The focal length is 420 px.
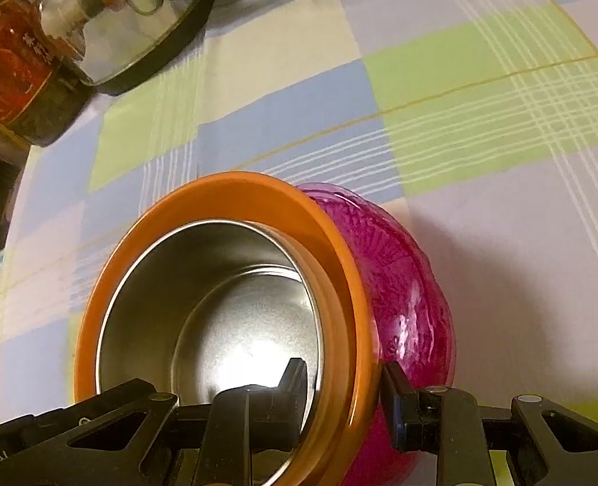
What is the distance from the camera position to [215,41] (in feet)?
1.550

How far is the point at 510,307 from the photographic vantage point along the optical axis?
211mm

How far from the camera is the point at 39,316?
431mm

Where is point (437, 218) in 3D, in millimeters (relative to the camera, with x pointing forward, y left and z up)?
(253, -85, 16)

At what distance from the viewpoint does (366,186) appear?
0.288m

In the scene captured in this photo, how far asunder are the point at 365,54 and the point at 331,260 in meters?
0.277

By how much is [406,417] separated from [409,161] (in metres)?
0.220

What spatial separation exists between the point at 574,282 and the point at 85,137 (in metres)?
0.594

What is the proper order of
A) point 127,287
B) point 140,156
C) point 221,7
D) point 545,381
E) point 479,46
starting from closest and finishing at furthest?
1. point 127,287
2. point 545,381
3. point 479,46
4. point 140,156
5. point 221,7

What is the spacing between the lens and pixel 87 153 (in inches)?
20.48

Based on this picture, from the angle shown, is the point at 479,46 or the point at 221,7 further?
the point at 221,7

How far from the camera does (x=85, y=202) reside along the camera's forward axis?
1.542ft

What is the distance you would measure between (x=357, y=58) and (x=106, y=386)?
315 millimetres

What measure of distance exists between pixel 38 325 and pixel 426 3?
0.528 m

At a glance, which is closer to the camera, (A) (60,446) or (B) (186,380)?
(A) (60,446)

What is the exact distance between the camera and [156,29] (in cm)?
46.7

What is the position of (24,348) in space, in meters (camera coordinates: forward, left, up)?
(0.426, 0.331, -0.120)

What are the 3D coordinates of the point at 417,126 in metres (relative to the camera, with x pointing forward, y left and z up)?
(0.288, -0.082, 0.083)

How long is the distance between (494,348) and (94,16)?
53.9 centimetres

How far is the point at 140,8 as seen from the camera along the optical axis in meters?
0.427

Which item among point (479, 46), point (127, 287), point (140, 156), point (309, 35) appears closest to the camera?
point (127, 287)

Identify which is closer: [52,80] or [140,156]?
[140,156]

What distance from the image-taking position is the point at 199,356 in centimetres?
17.7
